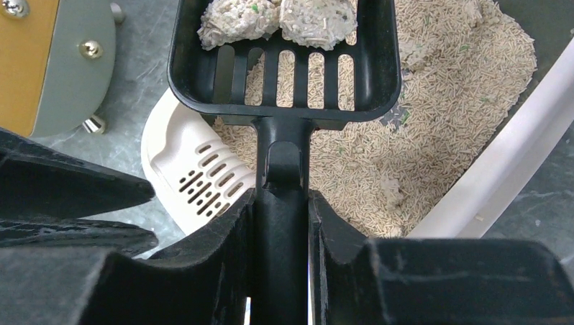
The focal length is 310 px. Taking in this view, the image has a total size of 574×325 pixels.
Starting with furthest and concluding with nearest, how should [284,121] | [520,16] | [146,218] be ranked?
[146,218] → [520,16] → [284,121]

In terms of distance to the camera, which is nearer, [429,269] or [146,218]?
[429,269]

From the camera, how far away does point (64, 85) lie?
334 millimetres

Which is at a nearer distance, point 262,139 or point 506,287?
point 506,287

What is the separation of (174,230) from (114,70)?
231mm

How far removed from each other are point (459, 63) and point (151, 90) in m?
0.349

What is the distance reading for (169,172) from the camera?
0.276 meters

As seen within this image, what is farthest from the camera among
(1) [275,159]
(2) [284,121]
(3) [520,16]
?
(3) [520,16]

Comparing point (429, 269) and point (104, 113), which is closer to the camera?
point (429, 269)

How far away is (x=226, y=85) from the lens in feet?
0.524

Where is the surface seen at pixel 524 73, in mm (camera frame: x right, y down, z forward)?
(209, -78, 263)

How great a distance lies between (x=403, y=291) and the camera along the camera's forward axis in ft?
0.103

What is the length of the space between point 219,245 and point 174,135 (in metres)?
0.221

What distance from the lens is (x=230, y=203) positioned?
0.260 m

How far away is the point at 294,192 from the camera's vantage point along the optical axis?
0.121m

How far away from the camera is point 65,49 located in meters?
0.331

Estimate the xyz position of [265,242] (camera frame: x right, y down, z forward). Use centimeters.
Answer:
(-0.8, 3.0, 11.7)

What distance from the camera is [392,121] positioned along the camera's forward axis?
29.6 centimetres

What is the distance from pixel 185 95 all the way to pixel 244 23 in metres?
0.049

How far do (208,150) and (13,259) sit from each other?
0.249 metres

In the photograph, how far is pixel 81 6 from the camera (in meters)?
0.348

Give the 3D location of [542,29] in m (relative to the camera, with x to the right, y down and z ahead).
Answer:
(0.215, -0.111, 0.251)

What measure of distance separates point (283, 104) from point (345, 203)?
117 mm
